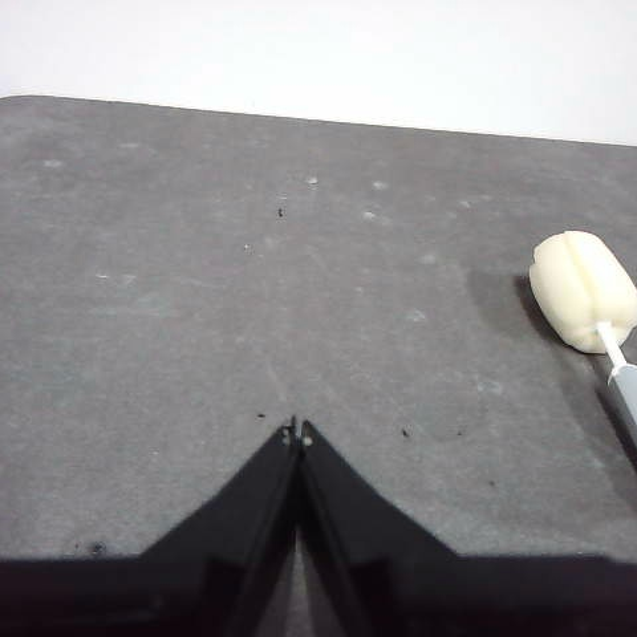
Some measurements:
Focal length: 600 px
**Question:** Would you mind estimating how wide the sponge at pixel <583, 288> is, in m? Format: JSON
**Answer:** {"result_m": 0.055}

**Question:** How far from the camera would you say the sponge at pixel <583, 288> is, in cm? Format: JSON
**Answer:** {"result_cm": 36.4}

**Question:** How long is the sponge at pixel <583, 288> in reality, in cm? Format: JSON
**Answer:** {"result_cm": 8.1}

